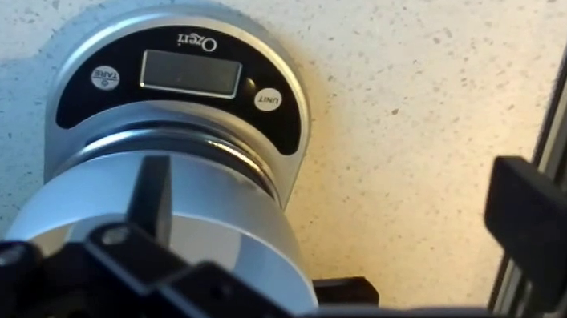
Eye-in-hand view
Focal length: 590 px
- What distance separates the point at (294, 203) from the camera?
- I'd estimate 41.5 cm.
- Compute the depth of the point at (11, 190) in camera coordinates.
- It's roughly 37.3 cm from the lens.
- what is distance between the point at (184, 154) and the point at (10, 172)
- My estimate is 14.0 cm.
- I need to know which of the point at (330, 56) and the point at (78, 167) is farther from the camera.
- The point at (330, 56), I'd say.
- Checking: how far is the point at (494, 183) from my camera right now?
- It's roughly 16.6 cm from the lens.
